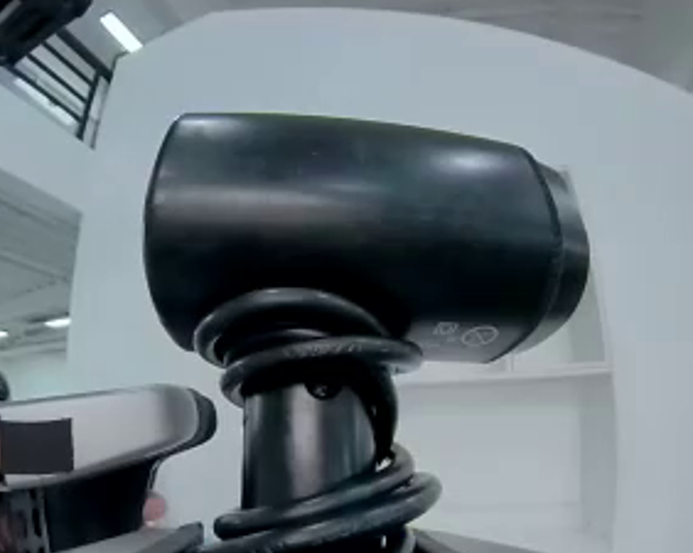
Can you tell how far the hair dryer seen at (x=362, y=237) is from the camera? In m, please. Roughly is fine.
The camera is 0.10 m from the hair dryer seen at (x=362, y=237).
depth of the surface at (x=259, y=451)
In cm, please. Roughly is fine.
Close to 9 cm.
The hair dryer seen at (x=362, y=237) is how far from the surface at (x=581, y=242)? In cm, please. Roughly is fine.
Roughly 7 cm in a straight line.
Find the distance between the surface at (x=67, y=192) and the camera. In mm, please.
Looks like 1838 mm.
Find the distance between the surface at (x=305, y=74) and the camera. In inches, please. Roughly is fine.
It's roughly 72 in from the lens.
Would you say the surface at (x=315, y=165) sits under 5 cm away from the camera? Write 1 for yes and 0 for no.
0
